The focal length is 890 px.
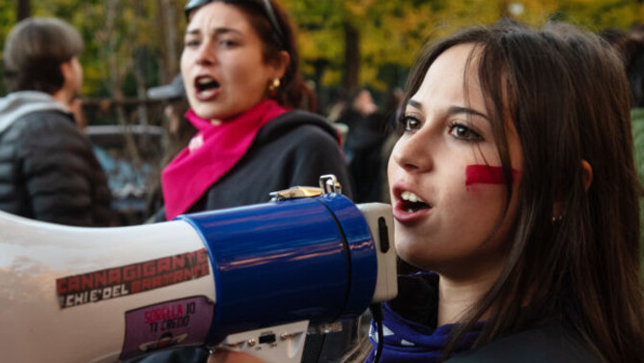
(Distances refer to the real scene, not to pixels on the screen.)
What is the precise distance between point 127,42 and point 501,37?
5309 mm

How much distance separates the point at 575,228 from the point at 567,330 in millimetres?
167

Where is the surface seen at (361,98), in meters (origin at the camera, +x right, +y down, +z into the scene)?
(0.45, -0.94, 10.17)

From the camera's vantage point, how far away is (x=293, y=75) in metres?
3.17

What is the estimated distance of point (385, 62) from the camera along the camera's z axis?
16.5m

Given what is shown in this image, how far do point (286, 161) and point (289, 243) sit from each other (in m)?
1.35

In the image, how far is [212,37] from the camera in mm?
2951

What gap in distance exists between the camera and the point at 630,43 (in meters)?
3.59

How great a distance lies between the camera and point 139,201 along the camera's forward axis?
6.28 m

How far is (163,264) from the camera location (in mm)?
1273

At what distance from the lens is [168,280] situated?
1.27 metres

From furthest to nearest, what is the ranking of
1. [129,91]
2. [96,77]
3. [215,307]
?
[129,91] > [96,77] > [215,307]

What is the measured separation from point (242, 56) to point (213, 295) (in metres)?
1.73

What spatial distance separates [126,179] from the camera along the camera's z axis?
6.40 m

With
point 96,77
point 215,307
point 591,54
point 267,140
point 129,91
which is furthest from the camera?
point 129,91

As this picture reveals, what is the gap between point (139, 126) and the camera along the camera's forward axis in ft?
20.1

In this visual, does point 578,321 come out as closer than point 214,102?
Yes

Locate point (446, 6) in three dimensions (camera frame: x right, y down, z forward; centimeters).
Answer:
(194, -273, 1393)

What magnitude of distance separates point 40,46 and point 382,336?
2.83 metres

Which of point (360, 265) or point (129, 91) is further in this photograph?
point (129, 91)

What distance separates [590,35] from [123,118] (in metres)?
4.54

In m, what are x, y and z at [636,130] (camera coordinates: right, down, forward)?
(1.20, -0.19, 3.46)

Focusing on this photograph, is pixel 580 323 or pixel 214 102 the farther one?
pixel 214 102
